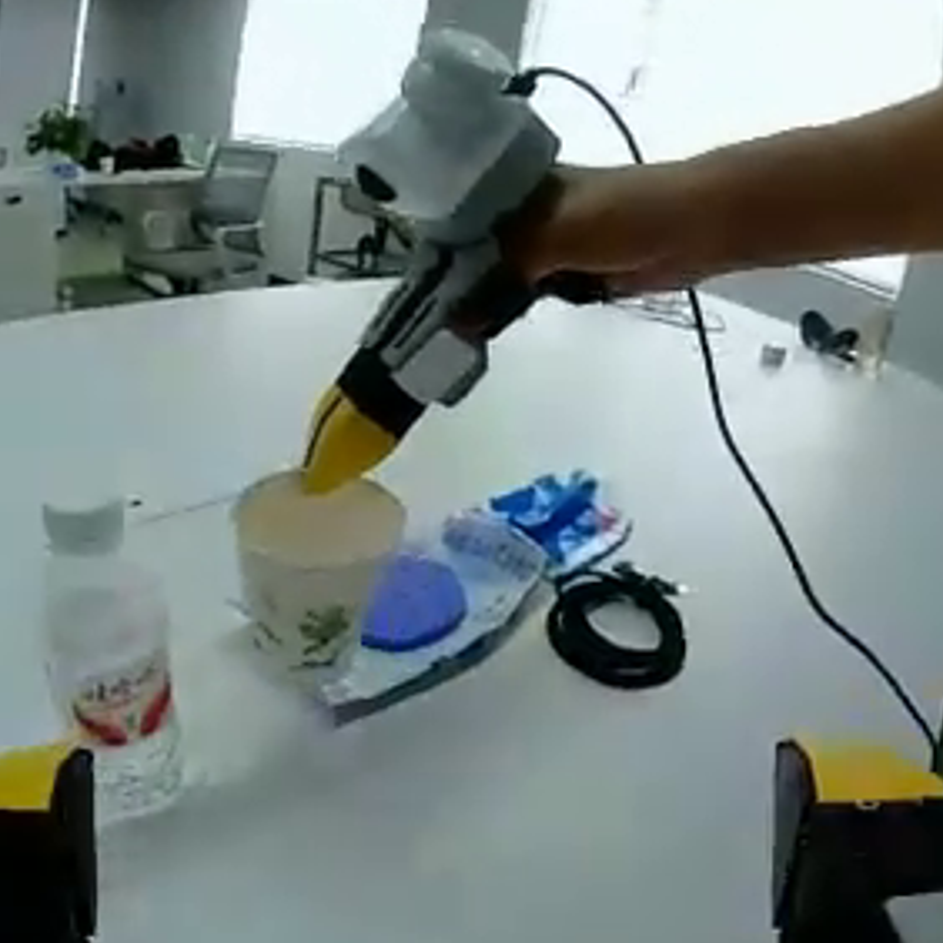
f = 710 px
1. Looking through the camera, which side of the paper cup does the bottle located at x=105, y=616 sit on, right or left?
Left
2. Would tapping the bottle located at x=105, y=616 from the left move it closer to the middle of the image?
Yes
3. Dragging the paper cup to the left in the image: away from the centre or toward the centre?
Away from the centre
